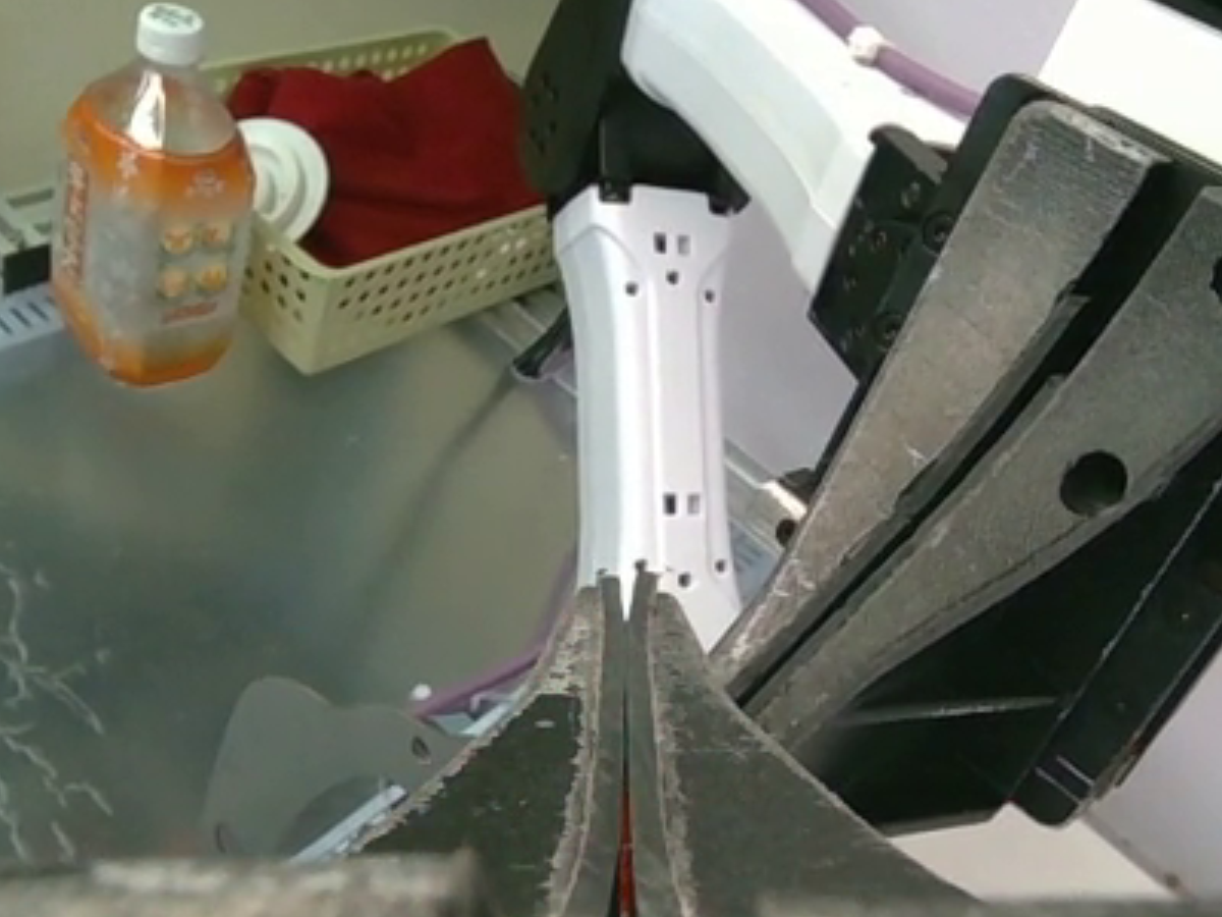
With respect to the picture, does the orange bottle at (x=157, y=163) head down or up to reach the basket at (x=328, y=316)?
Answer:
Down
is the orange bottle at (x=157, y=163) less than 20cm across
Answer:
Yep
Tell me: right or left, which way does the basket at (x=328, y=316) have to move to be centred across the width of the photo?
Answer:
Right
